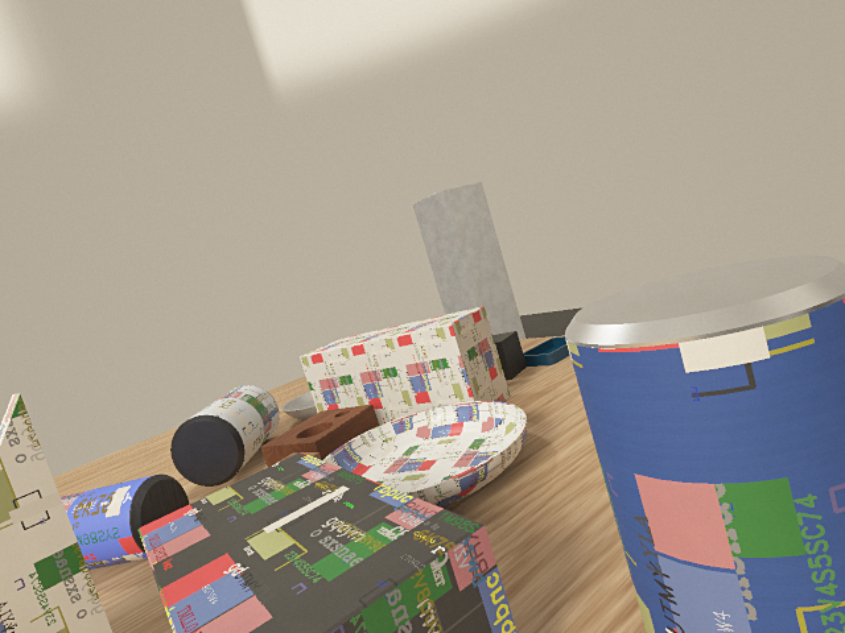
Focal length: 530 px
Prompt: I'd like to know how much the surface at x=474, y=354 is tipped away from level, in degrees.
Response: 90

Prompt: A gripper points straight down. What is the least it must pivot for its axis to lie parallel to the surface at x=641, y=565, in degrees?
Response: 1

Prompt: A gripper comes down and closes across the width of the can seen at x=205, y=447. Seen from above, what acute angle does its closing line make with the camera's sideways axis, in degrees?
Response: 2

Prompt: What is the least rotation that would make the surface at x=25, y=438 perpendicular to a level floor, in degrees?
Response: 0

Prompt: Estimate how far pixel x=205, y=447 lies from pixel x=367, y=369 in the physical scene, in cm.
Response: 15.9

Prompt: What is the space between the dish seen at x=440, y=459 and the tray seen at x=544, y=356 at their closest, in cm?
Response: 16.0

